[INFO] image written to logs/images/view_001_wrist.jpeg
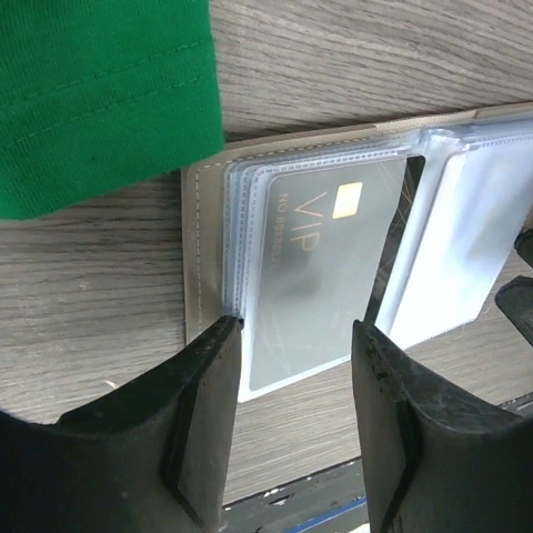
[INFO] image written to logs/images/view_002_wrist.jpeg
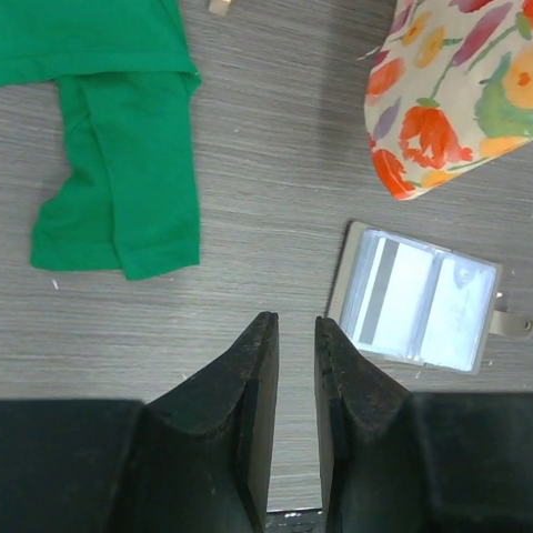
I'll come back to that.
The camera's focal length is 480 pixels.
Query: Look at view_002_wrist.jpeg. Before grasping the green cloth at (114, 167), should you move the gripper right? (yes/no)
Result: No.
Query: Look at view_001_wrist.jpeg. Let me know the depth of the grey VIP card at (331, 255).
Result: About 0.15m.
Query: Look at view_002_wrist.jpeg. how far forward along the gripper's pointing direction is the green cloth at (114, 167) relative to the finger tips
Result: About 0.17m.
